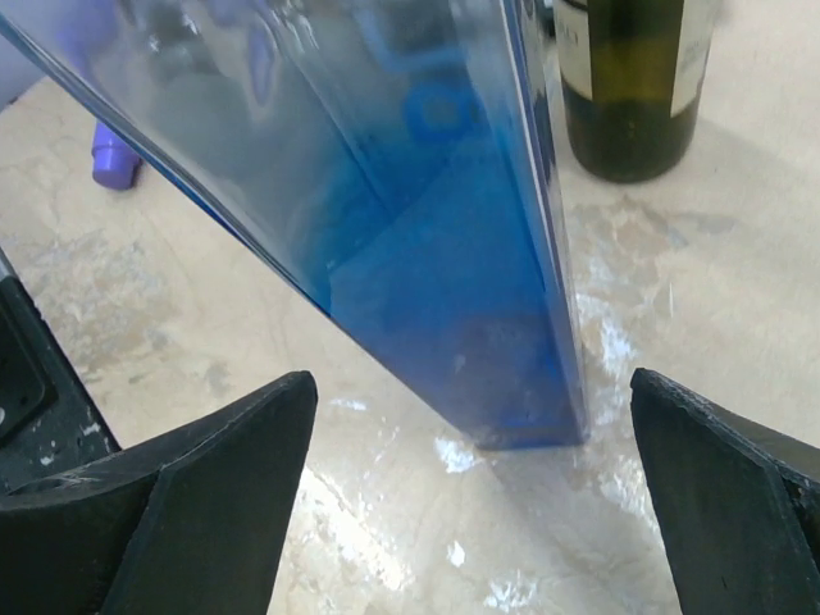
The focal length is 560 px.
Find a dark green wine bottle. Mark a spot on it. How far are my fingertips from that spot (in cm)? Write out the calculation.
Where the fingertips would meet: pixel (467, 413), depth: about 14.8 cm
Dark green wine bottle: pixel (632, 41), depth: about 23.9 cm
Forward = object depth - fingertip depth = 23.9 - 14.8 = 9.1 cm
Right of the fingertips: about 7.0 cm
Down from the fingertips: about -14.4 cm
Straight-line distance = sqrt(forward^2 + right^2 + down^2) = sqrt(9.1^2 + 7.0^2 + (-14.4)^2) = 18.4 cm
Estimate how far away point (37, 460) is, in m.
0.34
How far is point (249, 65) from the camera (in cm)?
8.5
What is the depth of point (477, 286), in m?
0.14
